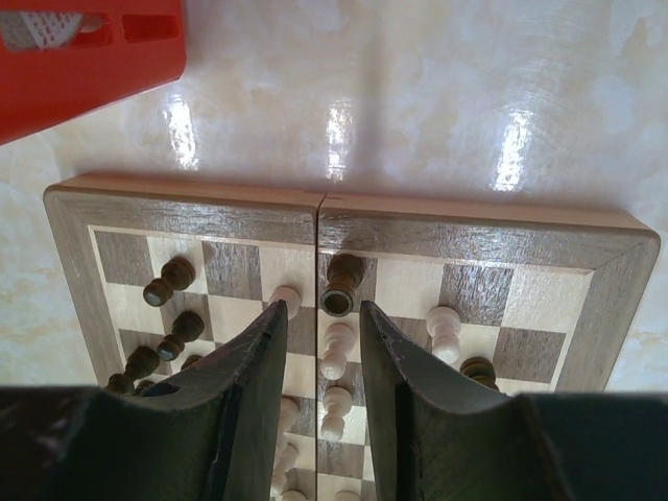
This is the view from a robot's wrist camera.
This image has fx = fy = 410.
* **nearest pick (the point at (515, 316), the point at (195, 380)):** the point at (195, 380)
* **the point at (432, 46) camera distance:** 17 cm
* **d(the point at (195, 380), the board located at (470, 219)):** 13 cm
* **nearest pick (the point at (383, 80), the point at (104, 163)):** the point at (383, 80)
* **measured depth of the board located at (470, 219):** 18 cm
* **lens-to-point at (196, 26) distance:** 18 cm
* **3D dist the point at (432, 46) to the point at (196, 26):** 10 cm
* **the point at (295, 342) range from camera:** 22 cm
